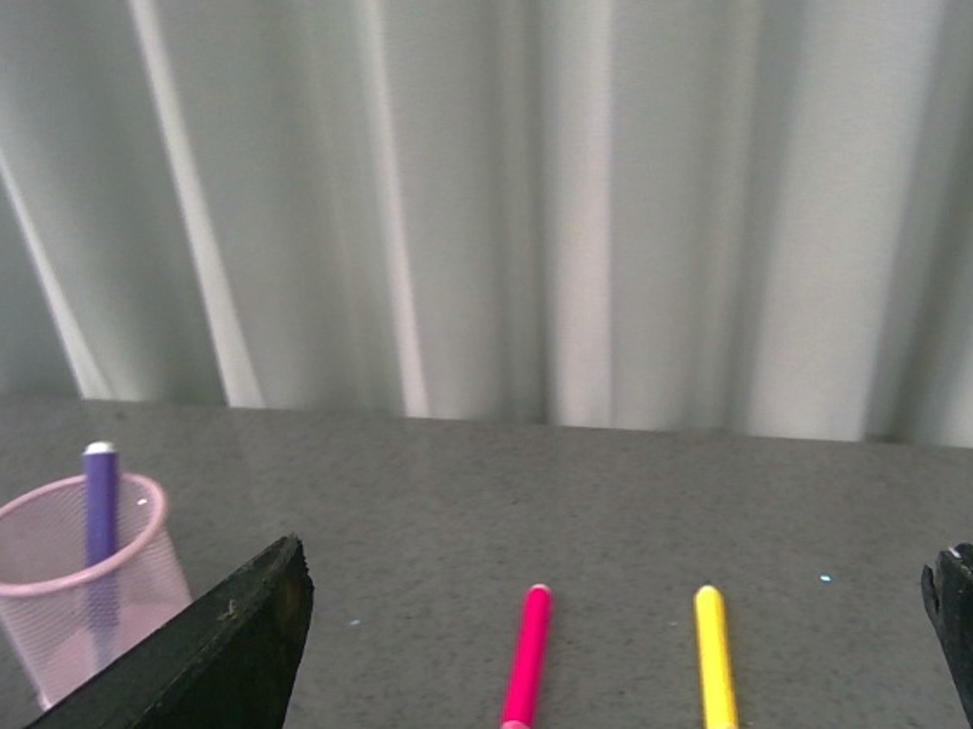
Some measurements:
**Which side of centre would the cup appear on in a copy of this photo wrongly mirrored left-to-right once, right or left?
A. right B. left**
A

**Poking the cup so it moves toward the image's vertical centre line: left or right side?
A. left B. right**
A

